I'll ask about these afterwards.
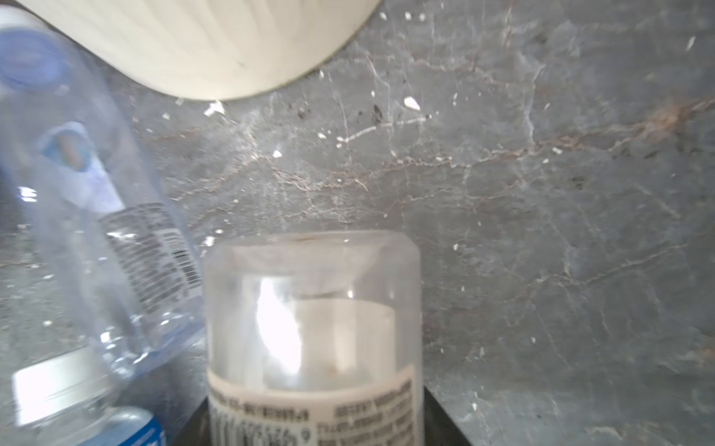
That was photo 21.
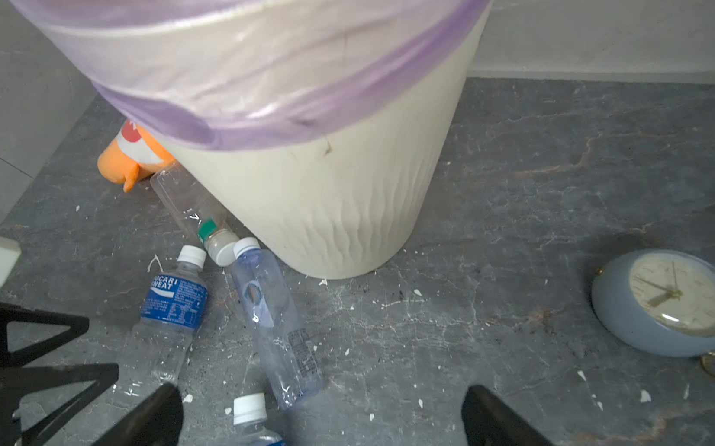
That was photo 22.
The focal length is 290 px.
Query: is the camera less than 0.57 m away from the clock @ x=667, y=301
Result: Yes.
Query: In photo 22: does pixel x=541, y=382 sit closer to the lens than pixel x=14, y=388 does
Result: No.
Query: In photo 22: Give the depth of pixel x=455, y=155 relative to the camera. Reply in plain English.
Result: Maybe 0.422 m.
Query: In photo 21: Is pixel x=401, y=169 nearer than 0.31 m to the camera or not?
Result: Yes.
